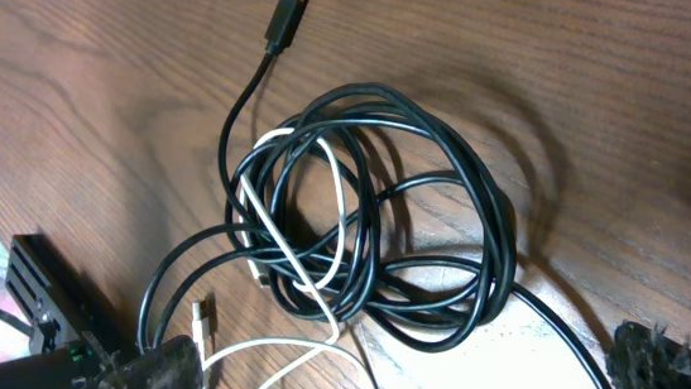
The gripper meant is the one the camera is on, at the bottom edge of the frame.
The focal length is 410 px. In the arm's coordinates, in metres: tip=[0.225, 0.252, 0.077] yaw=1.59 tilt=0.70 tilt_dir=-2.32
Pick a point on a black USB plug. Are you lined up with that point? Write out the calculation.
Black USB plug: at (278, 30)
Where the gripper would land if lowered straight down: (480, 327)
Offset right in the picture ~ -0.118 m
Offset up in the picture ~ 0.144 m
Picture right, in the arm's axes = (cos(yaw), sin(yaw)) = (cos(1.59), sin(1.59)) = (-0.019, 1.000)
Picture up, in the arm's axes = (-sin(yaw), cos(yaw)) = (-1.000, -0.019)
Move = offset right * picture right + offset up * picture up = -0.118 * (-0.019, 1.000) + 0.144 * (-1.000, -0.019) = (-0.142, -0.121) m
Goal = tip + move = (0.225, 0.252) + (-0.142, -0.121) = (0.083, 0.131) m
Distance to move = sqrt((-0.142)**2 + (-0.121)**2) = 0.187 m
Lined up (within 0.02 m)? 0.187 >= 0.02, so no
